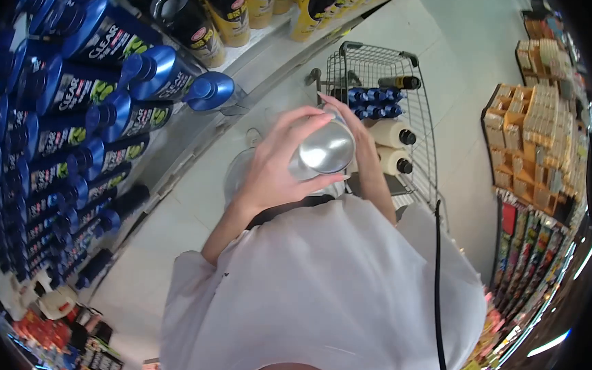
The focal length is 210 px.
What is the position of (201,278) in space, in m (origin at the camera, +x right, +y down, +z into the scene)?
(-0.154, 0.156, 0.299)

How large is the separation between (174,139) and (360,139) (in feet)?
1.540

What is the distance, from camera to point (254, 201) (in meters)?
0.276

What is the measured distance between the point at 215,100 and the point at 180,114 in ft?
0.558

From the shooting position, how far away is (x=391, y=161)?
76.3 cm

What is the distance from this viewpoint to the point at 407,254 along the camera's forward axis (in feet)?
0.760

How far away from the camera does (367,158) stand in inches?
17.57

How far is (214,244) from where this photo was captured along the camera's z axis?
343 millimetres

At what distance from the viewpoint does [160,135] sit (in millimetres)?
442

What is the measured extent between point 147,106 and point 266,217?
292 millimetres

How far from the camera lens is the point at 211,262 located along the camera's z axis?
340 mm

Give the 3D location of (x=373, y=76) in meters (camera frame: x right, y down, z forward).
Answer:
(0.397, -0.539, 0.907)

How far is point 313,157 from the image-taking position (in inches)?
9.21

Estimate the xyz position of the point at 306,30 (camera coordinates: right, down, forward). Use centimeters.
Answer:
(3.1, -35.4, 38.8)

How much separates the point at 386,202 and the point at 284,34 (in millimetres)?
489

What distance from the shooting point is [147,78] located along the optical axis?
195 millimetres
